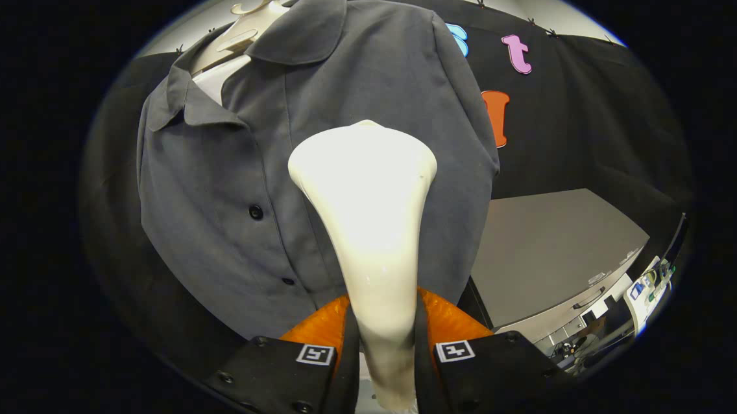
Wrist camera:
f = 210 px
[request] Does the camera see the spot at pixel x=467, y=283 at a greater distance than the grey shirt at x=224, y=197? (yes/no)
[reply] yes
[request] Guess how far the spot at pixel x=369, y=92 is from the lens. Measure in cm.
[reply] I'd say 16.3 centimeters.
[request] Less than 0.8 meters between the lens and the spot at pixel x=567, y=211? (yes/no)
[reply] yes
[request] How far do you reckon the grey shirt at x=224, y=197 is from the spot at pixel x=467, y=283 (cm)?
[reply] It's about 33.6 centimeters.
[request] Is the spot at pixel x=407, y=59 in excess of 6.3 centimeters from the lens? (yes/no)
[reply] yes
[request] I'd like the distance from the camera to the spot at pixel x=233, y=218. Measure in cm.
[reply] I'd say 18.9 centimeters.
